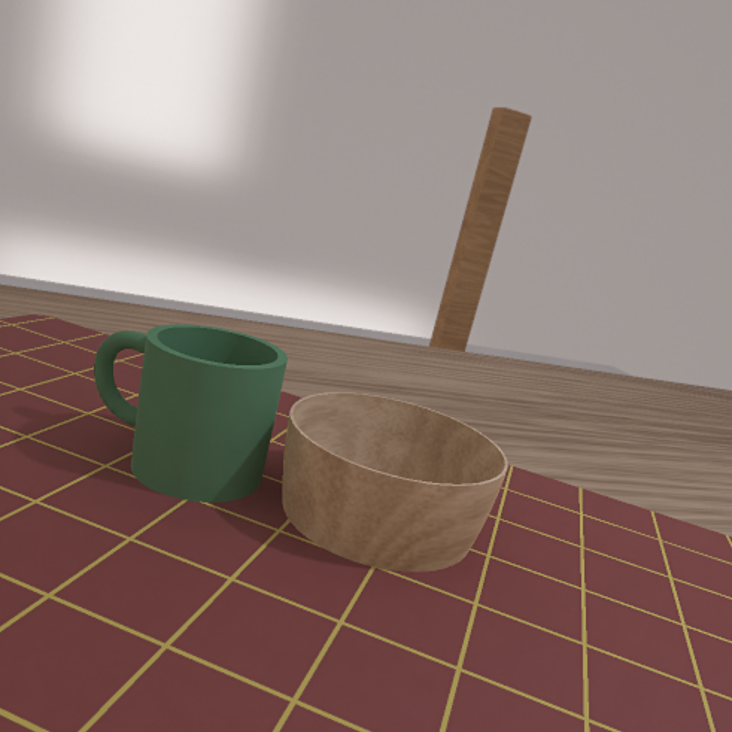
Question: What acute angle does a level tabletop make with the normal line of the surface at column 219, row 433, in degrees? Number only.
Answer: 1

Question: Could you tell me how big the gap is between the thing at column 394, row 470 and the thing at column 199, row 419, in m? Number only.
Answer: 0.008

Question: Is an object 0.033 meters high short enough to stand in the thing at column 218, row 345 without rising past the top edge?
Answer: yes

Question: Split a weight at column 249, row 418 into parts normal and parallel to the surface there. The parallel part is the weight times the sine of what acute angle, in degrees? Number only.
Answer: 89

